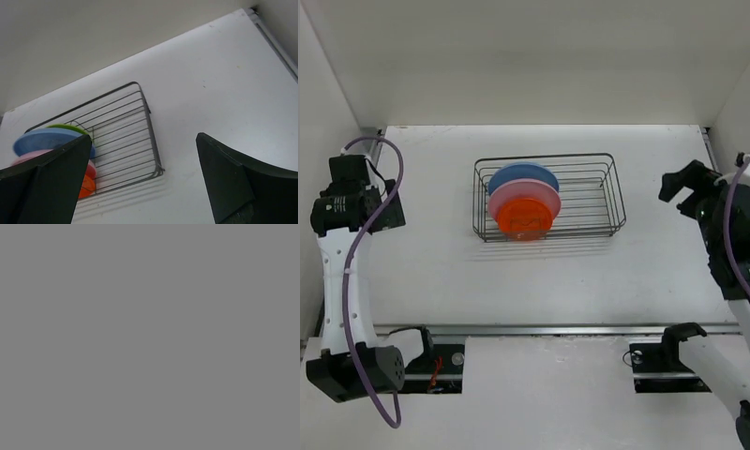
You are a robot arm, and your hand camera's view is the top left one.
**Estimate, in the real 3D scene, the distance from the spot at pixel (219, 71) to the green plate at (70, 126).**
43.1 cm

**is the spot at pixel (57, 157) more distant from the lens than the spot at pixel (178, 105)
Yes or no?**
No

**The spot at pixel (83, 48) or the spot at pixel (162, 191), farther from camera?**
The spot at pixel (83, 48)

